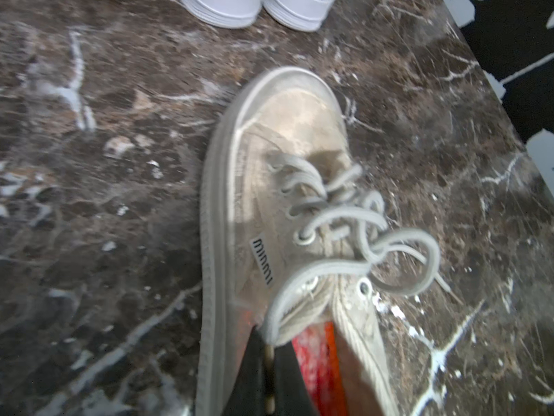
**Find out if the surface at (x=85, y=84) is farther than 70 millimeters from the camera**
yes

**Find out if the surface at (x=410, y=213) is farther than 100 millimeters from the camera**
yes

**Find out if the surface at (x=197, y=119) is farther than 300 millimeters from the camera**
no

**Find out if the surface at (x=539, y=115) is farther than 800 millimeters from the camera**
no

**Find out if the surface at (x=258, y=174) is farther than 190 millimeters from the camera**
no

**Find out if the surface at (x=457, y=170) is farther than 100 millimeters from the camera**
yes

